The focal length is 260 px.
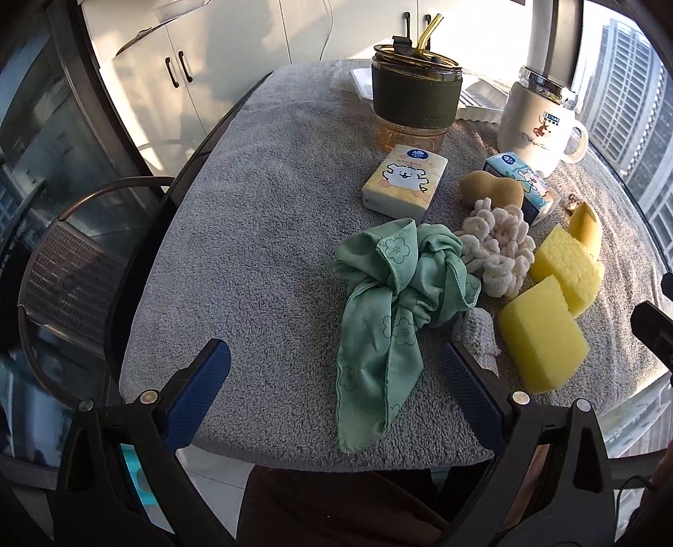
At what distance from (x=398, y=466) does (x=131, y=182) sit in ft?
2.393

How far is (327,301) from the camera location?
0.555ft

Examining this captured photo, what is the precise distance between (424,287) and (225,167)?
0.847 ft

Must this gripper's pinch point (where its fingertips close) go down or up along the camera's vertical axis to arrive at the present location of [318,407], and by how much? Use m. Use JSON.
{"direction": "down", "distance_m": 0.045}

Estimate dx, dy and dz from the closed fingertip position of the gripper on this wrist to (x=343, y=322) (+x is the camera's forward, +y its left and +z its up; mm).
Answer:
(4, -5, 7)

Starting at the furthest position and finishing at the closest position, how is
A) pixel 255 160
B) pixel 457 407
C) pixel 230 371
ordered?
pixel 255 160
pixel 230 371
pixel 457 407

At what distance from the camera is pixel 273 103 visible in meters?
0.368

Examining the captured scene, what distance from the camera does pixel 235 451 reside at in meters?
0.123

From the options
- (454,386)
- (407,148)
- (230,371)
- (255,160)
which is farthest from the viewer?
(255,160)

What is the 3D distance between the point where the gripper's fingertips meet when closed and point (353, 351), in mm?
13

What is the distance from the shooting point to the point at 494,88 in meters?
0.326

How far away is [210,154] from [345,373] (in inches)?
13.00

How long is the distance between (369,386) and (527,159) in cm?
28.8

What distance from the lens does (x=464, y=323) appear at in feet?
0.419

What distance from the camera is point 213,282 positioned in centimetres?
18.7

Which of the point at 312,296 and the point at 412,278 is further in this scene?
the point at 312,296

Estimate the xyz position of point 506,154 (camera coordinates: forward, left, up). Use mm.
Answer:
(205, -177, 118)

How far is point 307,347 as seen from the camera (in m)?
0.155

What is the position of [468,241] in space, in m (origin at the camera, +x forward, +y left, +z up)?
(0.147, -0.085, 0.017)

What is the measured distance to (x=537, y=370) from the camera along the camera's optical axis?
10.7 centimetres

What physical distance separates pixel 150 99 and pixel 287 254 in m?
1.016

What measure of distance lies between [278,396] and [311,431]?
1.13 inches

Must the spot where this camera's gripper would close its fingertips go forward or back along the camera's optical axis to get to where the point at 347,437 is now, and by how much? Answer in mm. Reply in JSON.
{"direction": "back", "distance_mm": 18}

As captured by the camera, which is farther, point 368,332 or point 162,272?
point 162,272

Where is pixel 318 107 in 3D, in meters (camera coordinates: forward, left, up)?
(0.329, 0.023, 0.236)

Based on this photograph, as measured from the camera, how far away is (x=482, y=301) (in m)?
0.155

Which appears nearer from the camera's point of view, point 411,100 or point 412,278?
point 412,278
